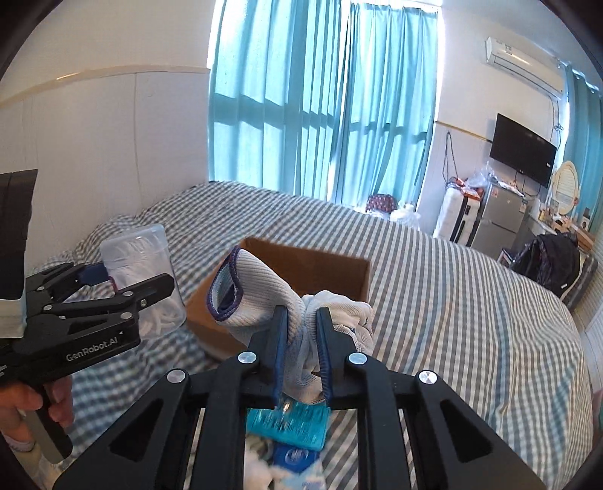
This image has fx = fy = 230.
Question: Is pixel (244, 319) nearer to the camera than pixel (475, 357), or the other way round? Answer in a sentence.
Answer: Comparing how far pixel (475, 357) and pixel (244, 319) are from the camera, the nearer is pixel (244, 319).

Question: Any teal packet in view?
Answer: yep

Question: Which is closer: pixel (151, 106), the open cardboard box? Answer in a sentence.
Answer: Of pixel (151, 106) and the open cardboard box, the one in front from the camera's view is the open cardboard box.

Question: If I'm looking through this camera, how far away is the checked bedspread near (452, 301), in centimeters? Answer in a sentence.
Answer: The range from the camera to the checked bedspread near (452, 301) is 39.2 cm.

